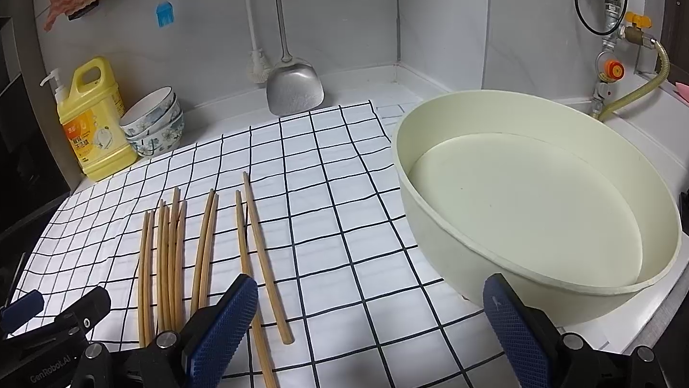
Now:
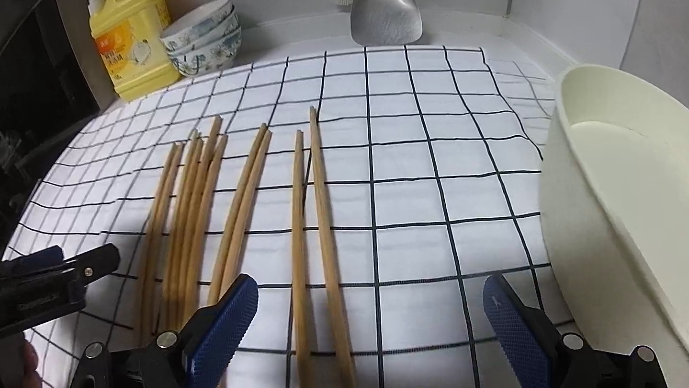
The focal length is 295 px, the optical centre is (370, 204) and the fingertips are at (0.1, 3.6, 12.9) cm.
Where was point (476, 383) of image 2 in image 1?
[370, 326]
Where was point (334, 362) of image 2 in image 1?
[276, 328]
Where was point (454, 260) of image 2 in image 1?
[347, 254]
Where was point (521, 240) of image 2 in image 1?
[395, 234]
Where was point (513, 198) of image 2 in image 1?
[389, 208]
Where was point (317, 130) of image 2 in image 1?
[249, 188]
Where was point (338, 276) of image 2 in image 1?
[273, 277]
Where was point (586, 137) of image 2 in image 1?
[448, 152]
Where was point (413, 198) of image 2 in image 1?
[318, 222]
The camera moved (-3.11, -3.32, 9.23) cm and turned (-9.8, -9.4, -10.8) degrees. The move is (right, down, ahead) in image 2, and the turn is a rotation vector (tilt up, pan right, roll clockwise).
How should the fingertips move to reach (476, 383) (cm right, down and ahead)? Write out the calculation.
Same point in image 1: (370, 326)
Lens distortion: too large to triangulate
Depth by eye ~ 12.0 cm
Right of the camera ~ 5.2 cm
Down from the camera ~ 8.9 cm
Offset = (right, down, depth) - fingertips = (5.2, 8.9, 12.0) - (0.1, 3.6, 12.9) = (5.1, 5.3, -0.9) cm
Would the fingertips close on that exact spot? no
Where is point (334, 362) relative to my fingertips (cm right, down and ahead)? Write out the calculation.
Same point in image 1: (276, 328)
Lens distortion: large, but it mostly cancels out here
With the camera's turn undone = (276, 328) rotated by (9.8, 9.4, 10.8) degrees = (315, 255)
Shift in y = 255 - 362 = -107 px
Pixels from centre = 255 - 204 = 51 px
Depth = (focal length * move down - pixels from centre * move ahead) / shift = (295 * (-3.32) - 51 * 9.23) / (-107) = (-979.4 - 470.73) / (-107) = -1450.13 / (-107) = 13.6 cm
Right of the camera ~ -1.9 cm
Down from the camera ~ 8.2 cm
Offset = (right, down, depth) - fingertips = (-1.9, 8.2, 13.6) - (0.1, 3.6, 12.9) = (-2.0, 4.6, 0.7) cm
Would the fingertips close on that exact spot? no
